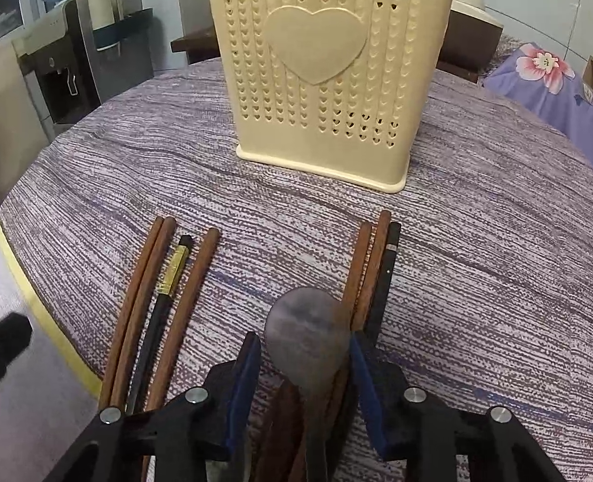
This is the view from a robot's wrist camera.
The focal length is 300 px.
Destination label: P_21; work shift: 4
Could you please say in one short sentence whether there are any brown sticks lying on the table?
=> Yes, there are brown sticks lying on the table.
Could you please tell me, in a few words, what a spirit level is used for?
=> Checking whether a surface is level
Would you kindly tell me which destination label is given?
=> P_21
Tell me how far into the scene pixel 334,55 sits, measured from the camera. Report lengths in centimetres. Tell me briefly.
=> From the lens, pixel 334,55 is about 13.9 cm away.
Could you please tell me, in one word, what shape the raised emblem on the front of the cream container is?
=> Heart
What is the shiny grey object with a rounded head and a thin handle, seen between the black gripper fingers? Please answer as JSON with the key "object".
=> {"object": "spoon"}
